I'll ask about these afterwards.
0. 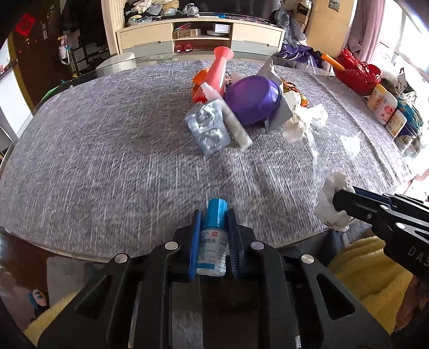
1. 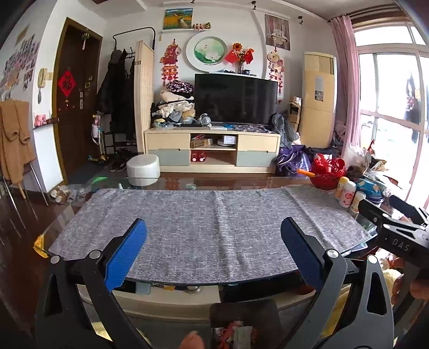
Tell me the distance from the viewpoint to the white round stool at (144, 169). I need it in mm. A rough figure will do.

Roughly 1303 mm.

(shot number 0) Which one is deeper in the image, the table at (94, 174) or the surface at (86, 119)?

The farther one is the surface at (86, 119).

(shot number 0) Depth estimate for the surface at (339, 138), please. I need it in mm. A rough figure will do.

Roughly 204 mm from the viewpoint.

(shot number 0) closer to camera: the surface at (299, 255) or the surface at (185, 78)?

It looks like the surface at (299, 255) is nearer.

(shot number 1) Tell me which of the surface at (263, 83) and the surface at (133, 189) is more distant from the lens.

The farther one is the surface at (263, 83).

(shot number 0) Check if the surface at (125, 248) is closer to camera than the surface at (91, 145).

Yes

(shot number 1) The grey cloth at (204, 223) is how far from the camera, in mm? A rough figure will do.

I'd say 466 mm.

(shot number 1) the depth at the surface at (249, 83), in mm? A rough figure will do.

About 1856 mm.

